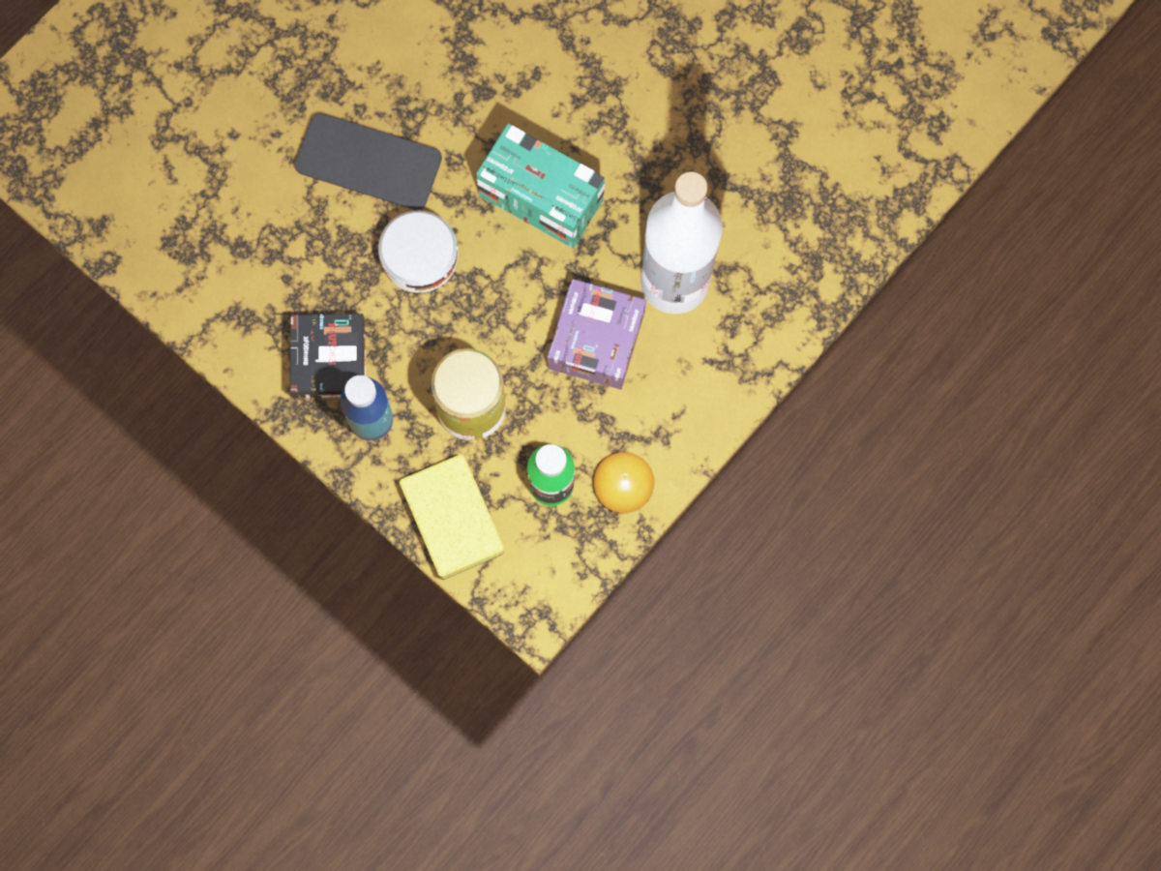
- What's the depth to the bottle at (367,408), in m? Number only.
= 2.17
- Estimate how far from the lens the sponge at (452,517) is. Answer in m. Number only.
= 2.23
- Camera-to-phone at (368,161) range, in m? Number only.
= 2.34
